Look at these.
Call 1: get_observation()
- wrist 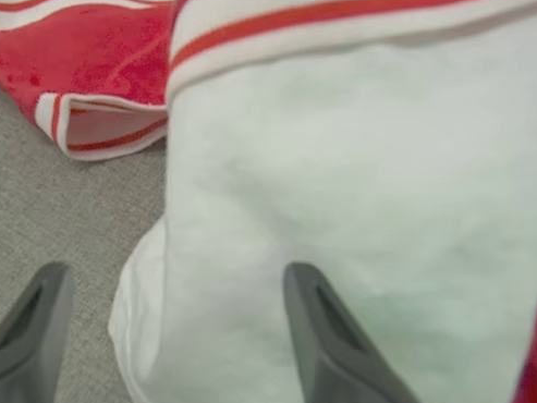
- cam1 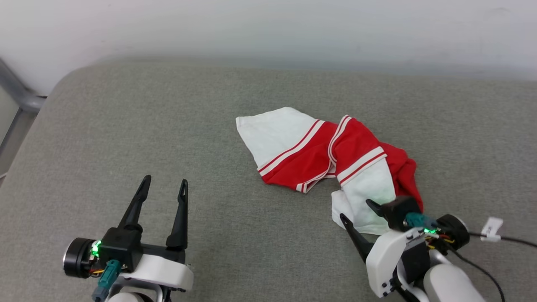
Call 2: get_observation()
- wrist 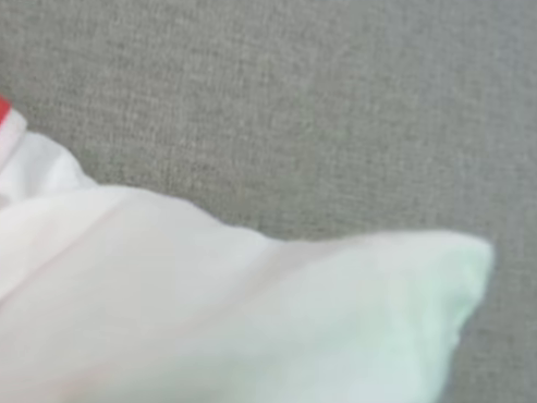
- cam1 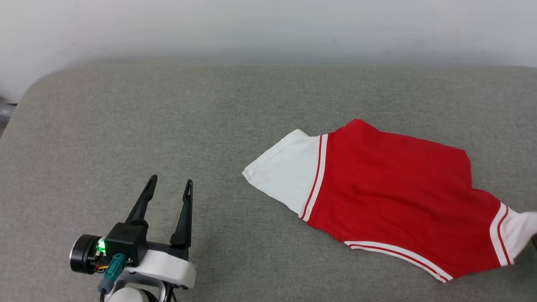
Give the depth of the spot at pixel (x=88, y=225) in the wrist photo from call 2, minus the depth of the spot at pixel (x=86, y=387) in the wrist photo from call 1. -3.4 cm
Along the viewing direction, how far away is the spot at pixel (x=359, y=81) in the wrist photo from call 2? 17.9 cm
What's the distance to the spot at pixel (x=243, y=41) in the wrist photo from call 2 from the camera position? 16.2 cm
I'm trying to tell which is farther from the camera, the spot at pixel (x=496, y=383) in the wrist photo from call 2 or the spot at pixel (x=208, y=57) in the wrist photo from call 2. the spot at pixel (x=496, y=383) in the wrist photo from call 2
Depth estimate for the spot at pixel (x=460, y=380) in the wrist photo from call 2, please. 18.1 cm
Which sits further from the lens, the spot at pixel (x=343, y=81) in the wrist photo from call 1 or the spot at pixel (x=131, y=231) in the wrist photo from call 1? the spot at pixel (x=131, y=231) in the wrist photo from call 1
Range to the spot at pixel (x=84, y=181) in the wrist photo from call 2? 11.8 cm
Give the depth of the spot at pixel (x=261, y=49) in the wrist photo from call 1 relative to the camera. 10.0 cm
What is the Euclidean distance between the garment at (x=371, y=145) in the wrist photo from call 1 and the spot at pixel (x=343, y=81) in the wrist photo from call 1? 1.3 cm
